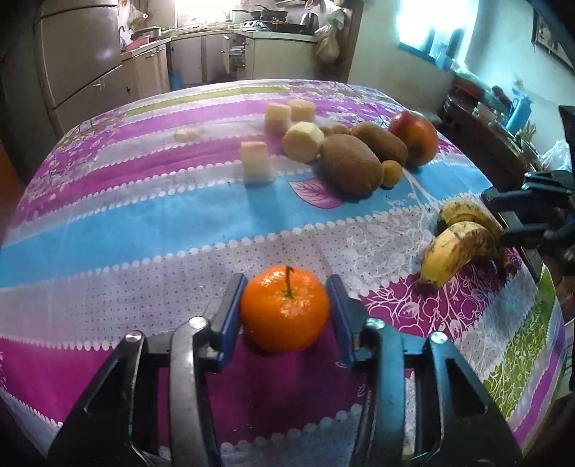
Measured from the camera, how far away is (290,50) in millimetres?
1112

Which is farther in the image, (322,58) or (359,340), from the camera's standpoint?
(322,58)

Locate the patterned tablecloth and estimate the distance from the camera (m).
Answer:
(126, 230), 0.140 m

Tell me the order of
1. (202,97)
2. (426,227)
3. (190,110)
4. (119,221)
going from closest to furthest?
(119,221) < (426,227) < (190,110) < (202,97)

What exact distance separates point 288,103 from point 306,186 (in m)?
0.148

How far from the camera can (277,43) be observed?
1.060 meters

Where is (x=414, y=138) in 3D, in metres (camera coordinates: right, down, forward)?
(0.141, -0.098, 0.195)

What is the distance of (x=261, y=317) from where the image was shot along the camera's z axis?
8.5cm

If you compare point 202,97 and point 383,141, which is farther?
point 202,97

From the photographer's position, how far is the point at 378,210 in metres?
0.176

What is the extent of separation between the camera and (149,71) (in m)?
1.102

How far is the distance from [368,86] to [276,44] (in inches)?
26.61

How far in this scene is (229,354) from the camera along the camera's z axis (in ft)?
0.241

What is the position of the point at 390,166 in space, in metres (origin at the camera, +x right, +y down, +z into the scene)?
(0.099, -0.058, 0.183)

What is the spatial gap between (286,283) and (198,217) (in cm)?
9.4

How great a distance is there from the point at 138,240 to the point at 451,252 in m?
0.226

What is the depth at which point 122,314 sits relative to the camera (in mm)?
102

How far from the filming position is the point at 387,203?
7.20 inches
